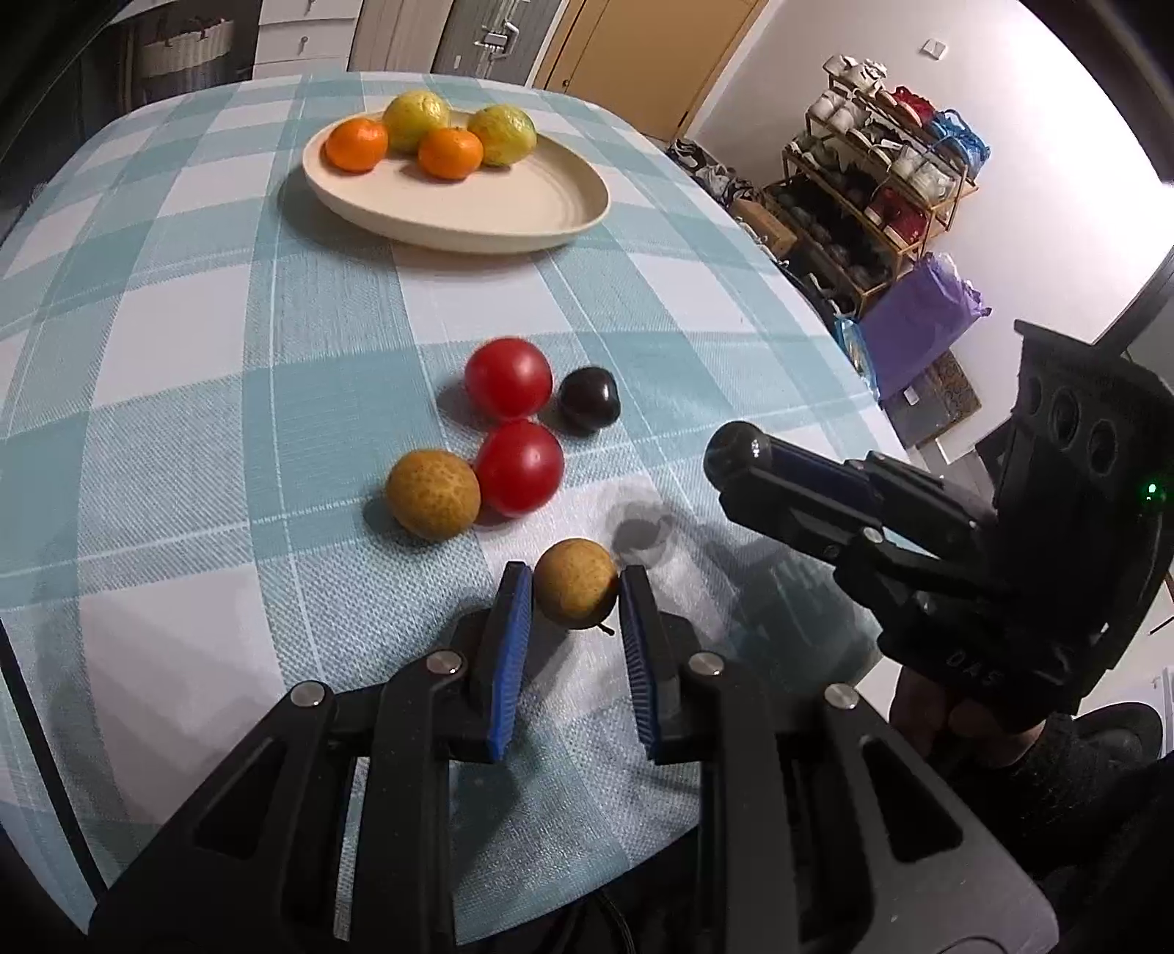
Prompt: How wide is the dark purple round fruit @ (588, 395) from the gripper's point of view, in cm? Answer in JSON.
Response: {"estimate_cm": 2.7}

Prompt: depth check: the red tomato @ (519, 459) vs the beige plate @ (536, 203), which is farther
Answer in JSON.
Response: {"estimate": "beige plate"}

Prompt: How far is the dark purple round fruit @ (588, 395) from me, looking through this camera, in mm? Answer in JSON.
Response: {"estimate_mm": 197}

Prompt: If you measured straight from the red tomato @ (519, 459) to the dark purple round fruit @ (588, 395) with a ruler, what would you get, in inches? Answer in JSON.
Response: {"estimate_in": 2.2}

